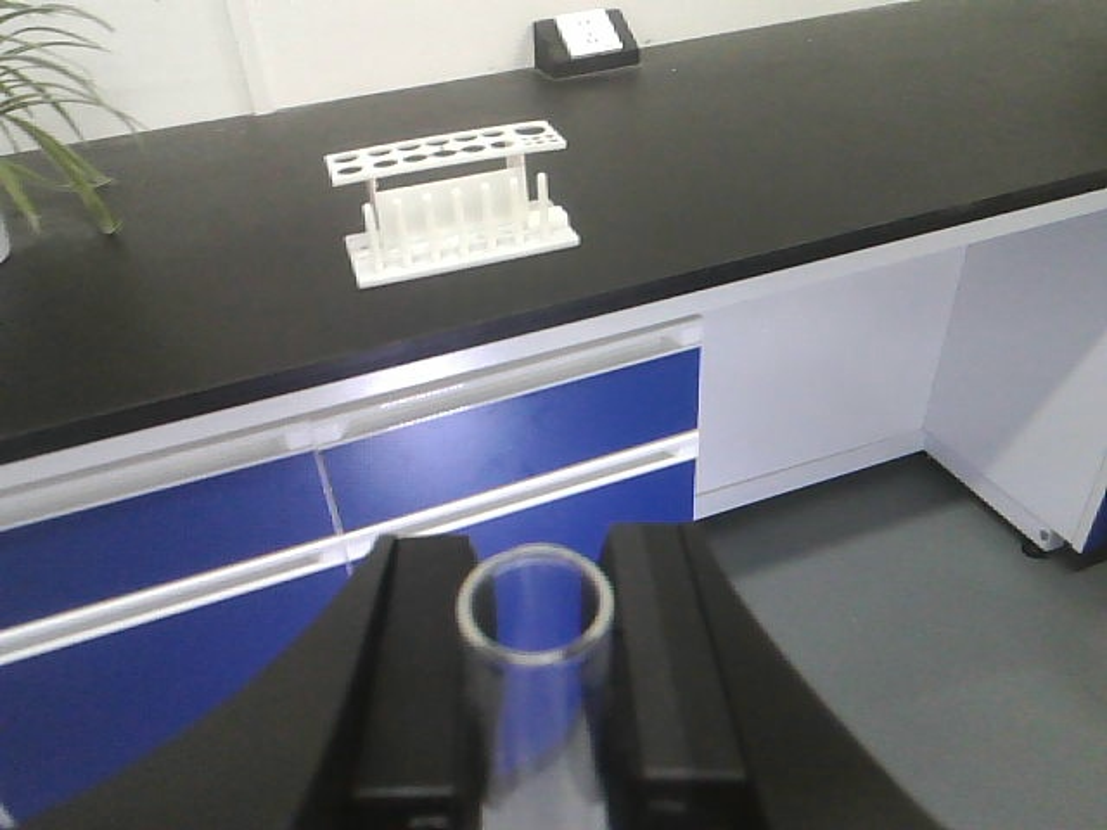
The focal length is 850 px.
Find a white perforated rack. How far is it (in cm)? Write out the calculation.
Pixel: (471, 220)
Edge pixels: (442, 135), (466, 266)
Span in pixels = sqrt((466 - 442)**2 + (266 - 135)**2) = 133 px
Real span ~ 12.7 cm
Distance = focal length * real span / span in pixels = 850 * 12.7 / 133 = 81.2 cm
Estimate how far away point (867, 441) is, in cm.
161.9
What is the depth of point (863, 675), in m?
1.29
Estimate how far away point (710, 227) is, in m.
0.83
